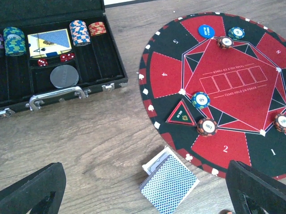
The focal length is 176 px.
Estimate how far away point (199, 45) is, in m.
0.48
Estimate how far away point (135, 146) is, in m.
0.36
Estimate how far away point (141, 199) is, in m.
0.33
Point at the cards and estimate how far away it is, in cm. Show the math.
Location: (169, 185)
Endpoints: (147, 162), (183, 200)
Size in pixels = √((183 - 147)² + (200 - 162)²) = 52 px
True size ≈ 8.9 cm
Depth = focal length × true size / size in pixels = 176 × 8.9 / 52 = 30.1 cm
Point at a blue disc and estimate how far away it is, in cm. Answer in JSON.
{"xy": [206, 30], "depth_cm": 50.1}
